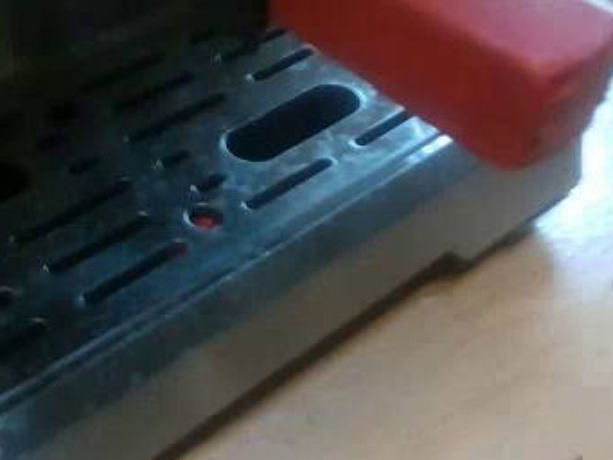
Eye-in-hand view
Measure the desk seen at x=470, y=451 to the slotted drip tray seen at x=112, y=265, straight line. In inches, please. about 4.9 inches
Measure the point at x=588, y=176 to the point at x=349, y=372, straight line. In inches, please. about 6.0 inches
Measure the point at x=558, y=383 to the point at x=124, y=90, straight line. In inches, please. about 6.8 inches
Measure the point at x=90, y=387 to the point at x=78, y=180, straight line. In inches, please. about 3.2 inches
